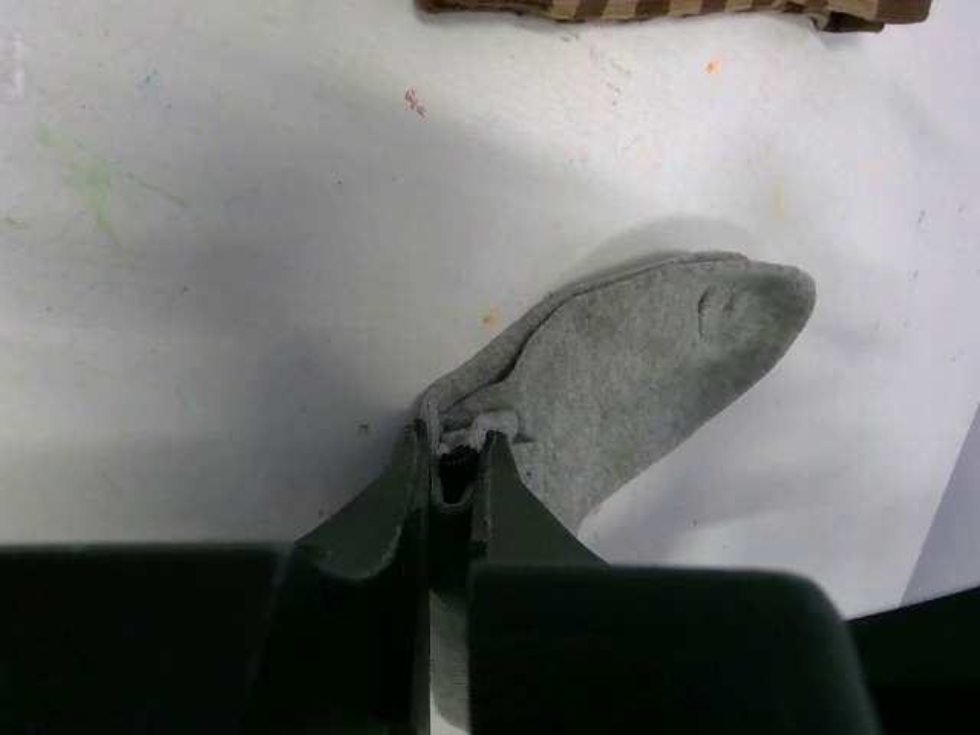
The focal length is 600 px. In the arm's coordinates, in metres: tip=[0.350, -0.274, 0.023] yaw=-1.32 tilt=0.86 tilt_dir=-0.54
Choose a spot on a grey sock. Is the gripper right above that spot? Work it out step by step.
Grey sock: at (614, 368)
Where the gripper would land: (437, 427)
Offset right in the picture: about 0.062 m
Offset up in the picture: about 0.006 m
Picture right, in the arm's axes = (cos(yaw), sin(yaw)) = (cos(-1.32), sin(-1.32)) = (0.248, -0.969)
Picture up, in the arm's axes = (-sin(yaw), cos(yaw)) = (0.969, 0.248)
Move = offset right * picture right + offset up * picture up = 0.062 * (0.248, -0.969) + 0.006 * (0.969, 0.248) = (0.021, -0.059) m
Goal = tip + move = (0.350, -0.274) + (0.021, -0.059) = (0.371, -0.333) m
Distance to move = sqrt(0.021^2 + (-0.059)^2) = 0.063 m
Lined up (within 0.02 m)? 0.063 >= 0.02, so no
